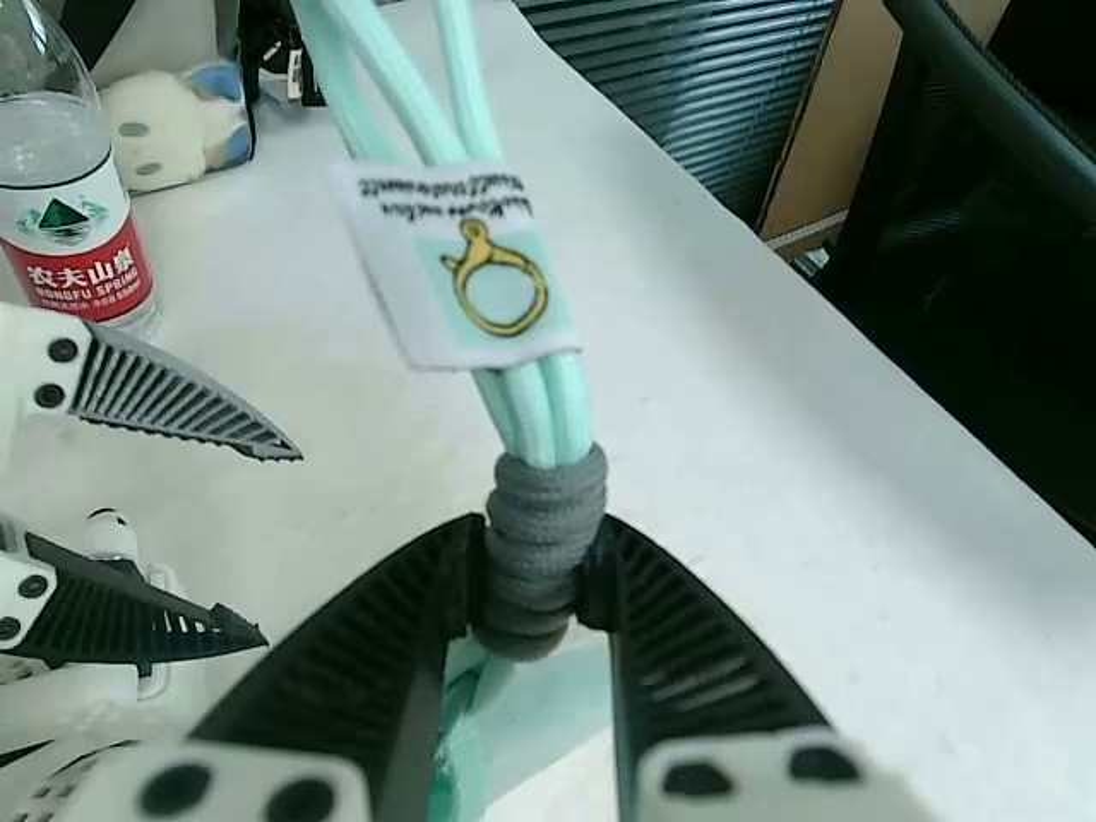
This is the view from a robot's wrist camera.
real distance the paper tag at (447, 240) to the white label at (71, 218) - 31.3 cm
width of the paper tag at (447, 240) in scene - 2.5 cm
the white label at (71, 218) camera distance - 34.3 cm
